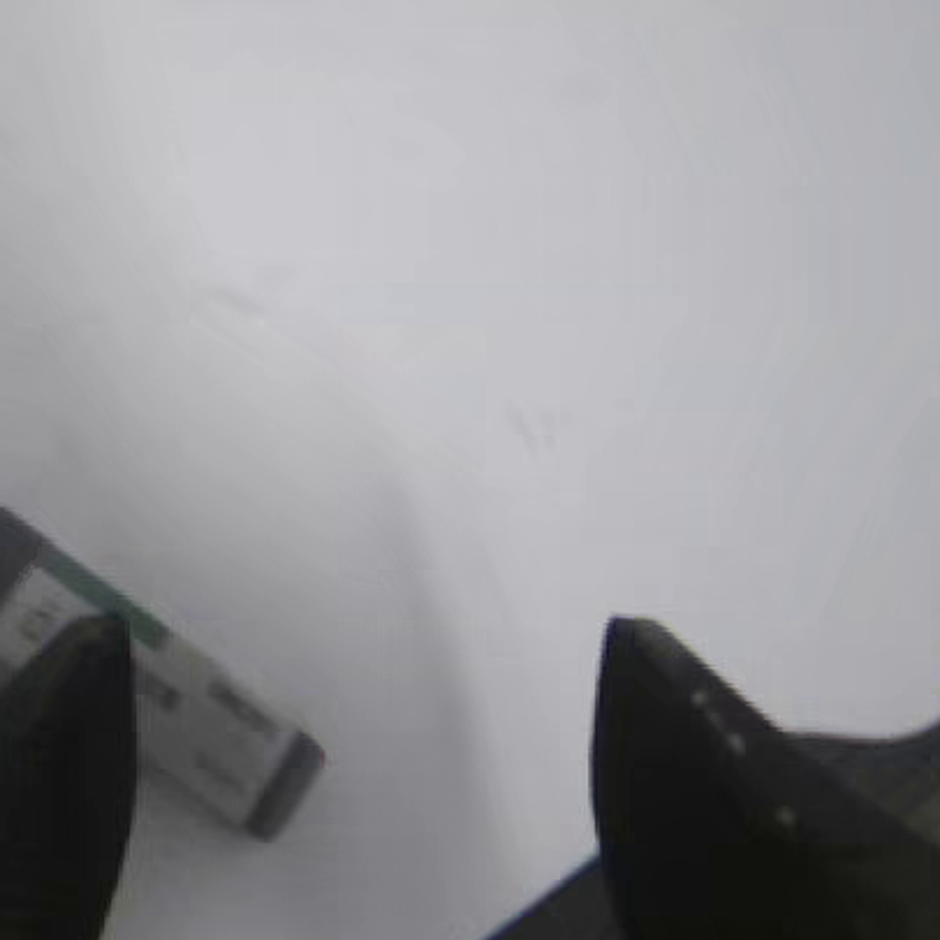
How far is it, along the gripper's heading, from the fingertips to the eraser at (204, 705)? 30 mm.
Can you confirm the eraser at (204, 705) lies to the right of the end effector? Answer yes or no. No.
